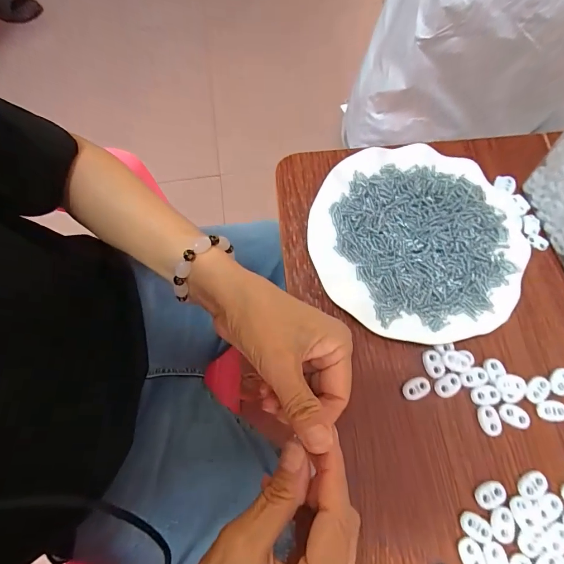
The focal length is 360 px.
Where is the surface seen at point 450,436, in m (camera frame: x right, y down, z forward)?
(0.135, 0.124, 0.285)

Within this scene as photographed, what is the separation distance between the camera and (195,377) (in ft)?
1.446

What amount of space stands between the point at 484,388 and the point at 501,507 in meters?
0.084

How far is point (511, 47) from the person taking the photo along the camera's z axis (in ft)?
1.466

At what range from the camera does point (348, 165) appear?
1.096ft

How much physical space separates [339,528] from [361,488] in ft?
0.357

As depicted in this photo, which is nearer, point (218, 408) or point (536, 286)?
point (536, 286)

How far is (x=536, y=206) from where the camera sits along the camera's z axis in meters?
0.343

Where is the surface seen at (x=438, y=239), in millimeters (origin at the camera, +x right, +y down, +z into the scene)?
(139, -38, 316)

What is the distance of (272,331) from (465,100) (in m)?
0.565

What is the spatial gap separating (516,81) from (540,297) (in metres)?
0.360

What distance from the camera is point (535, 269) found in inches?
12.73

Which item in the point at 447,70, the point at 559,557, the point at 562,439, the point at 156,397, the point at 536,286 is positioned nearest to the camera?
the point at 559,557

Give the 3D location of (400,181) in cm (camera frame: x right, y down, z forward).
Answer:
(11.2, -9.6, 33.7)

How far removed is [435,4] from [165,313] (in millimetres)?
540

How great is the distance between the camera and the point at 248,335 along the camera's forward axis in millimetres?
213

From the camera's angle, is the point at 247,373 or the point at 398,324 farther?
the point at 247,373

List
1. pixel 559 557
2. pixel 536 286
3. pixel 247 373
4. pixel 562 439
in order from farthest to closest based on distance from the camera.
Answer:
pixel 247 373 → pixel 536 286 → pixel 562 439 → pixel 559 557

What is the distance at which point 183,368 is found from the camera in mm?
429

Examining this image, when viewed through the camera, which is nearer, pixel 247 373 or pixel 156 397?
pixel 156 397

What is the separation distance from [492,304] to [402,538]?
194 mm

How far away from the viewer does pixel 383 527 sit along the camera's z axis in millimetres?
264

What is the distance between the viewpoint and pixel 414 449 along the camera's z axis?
28.3cm
